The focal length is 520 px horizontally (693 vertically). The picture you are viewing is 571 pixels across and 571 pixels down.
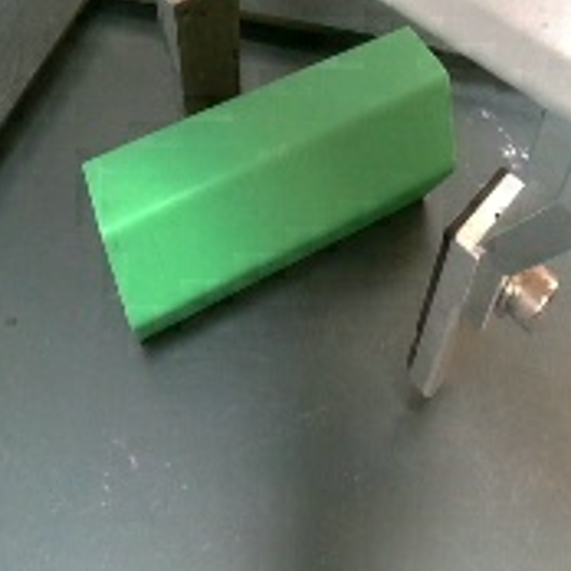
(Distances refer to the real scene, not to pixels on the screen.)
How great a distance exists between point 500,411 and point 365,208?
56 mm

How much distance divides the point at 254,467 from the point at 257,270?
0.040 metres

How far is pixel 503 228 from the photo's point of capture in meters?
0.103

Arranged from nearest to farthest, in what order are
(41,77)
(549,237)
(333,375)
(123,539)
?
(549,237) < (123,539) < (333,375) < (41,77)

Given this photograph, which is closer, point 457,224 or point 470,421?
point 457,224

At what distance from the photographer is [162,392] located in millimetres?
142

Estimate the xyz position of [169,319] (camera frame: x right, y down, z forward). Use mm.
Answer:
(-31, 7, 137)

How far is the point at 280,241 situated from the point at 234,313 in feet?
0.080

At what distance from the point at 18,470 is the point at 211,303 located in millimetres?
61

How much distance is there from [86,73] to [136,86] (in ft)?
0.075

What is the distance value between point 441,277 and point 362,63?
0.059m

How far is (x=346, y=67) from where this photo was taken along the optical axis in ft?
0.490

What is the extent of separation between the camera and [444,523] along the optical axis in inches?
4.87

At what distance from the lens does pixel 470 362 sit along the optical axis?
145 mm

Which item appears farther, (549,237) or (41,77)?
(41,77)

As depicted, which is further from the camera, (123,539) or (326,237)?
(326,237)

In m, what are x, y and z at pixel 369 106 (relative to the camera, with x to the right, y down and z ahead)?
(0.023, -0.036, 0.142)

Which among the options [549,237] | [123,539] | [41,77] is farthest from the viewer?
[41,77]

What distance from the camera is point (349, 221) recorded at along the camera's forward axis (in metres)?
0.149

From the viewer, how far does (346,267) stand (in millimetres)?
162

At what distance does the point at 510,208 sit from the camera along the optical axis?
104mm

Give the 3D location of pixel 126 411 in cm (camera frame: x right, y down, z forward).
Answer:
(-4.4, 2.6, 14.0)

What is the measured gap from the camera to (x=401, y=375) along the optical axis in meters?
0.144
